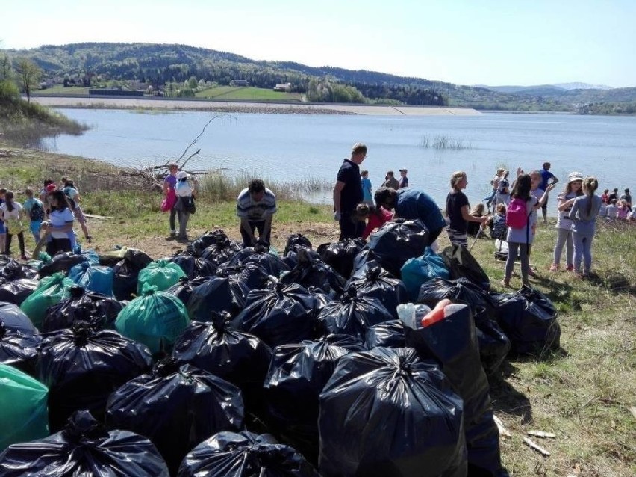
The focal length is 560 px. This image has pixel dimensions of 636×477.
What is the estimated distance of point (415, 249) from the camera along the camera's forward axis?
541 cm

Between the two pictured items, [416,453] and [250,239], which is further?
[250,239]

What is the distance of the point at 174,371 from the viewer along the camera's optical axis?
2873mm

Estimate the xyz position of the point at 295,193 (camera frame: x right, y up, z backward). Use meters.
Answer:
(-0.74, 1.46, -18.08)

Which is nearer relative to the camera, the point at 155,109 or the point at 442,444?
the point at 442,444

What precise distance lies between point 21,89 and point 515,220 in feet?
181

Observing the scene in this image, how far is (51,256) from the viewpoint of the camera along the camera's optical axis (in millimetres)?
6605

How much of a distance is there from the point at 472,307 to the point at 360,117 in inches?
2944

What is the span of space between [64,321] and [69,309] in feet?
0.32

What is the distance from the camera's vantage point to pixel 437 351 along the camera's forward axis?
2971mm

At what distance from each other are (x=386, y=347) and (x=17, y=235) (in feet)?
27.8

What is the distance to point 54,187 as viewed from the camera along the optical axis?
7.89 meters

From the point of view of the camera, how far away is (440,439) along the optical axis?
7.87 ft

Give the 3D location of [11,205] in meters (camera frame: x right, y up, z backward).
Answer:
(-4.66, 0.49, -8.48)

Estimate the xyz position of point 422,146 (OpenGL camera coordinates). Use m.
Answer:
(7.11, 6.24, -38.06)

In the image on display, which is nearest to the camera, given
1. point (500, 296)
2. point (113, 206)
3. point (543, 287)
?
point (500, 296)

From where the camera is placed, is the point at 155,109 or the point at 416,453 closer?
the point at 416,453

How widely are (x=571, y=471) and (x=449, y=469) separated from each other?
1176mm

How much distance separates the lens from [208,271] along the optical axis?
18.9 ft

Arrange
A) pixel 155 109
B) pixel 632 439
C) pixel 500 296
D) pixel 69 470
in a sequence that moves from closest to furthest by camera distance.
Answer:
pixel 69 470 < pixel 632 439 < pixel 500 296 < pixel 155 109

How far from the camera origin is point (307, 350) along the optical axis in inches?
127

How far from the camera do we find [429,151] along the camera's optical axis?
3541 centimetres

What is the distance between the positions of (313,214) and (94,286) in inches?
320
